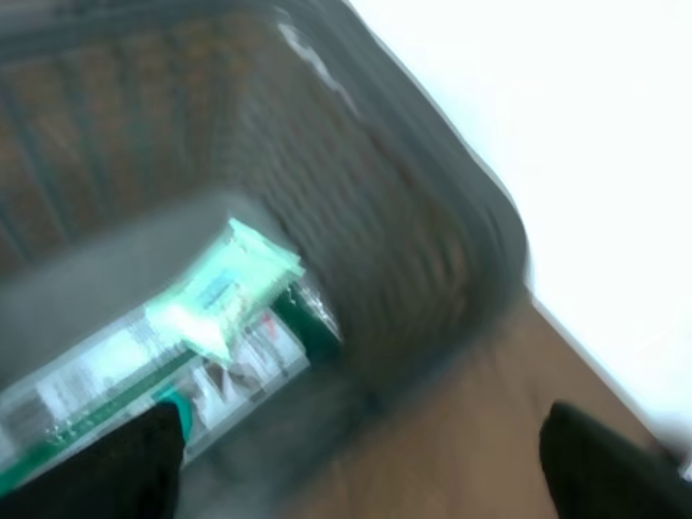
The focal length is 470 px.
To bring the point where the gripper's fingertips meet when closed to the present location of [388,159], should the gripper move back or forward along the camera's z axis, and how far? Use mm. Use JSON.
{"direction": "forward", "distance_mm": 248}

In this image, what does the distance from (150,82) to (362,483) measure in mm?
408

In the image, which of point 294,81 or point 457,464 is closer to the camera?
point 294,81

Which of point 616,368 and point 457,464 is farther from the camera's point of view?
point 616,368

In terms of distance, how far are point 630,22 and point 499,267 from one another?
0.278 metres

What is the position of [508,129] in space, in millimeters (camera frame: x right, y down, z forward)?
(184, -148, 524)

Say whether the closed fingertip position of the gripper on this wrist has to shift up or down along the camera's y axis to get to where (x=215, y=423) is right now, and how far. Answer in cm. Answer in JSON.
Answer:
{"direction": "down", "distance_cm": 10.9}

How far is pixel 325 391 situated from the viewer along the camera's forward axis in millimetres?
448

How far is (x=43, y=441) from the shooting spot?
0.371m

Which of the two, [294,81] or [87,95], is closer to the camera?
[87,95]

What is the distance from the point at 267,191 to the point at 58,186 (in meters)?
0.192

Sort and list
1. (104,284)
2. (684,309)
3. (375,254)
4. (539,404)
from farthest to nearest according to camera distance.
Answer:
1. (539,404)
2. (684,309)
3. (104,284)
4. (375,254)

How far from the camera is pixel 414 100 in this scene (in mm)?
313

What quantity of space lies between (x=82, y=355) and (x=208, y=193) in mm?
198

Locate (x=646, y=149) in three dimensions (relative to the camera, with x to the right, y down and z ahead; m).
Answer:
(0.283, -0.104, 0.428)

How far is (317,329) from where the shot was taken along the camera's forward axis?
0.478m

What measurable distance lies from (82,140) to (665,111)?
0.479 meters

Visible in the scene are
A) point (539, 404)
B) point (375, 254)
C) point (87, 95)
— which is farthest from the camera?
point (539, 404)

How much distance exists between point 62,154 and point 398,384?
0.290 meters

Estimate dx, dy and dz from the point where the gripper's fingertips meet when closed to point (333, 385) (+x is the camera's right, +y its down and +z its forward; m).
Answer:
(-0.014, 0.088, 0.357)

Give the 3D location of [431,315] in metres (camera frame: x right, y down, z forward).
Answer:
(0.063, 0.041, 0.342)

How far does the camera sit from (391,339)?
388 millimetres

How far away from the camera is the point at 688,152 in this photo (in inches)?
15.90

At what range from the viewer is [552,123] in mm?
482

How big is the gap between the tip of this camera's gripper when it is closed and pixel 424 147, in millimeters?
250

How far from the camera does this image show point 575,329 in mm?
607

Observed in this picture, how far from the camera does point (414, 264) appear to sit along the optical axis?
0.371 metres
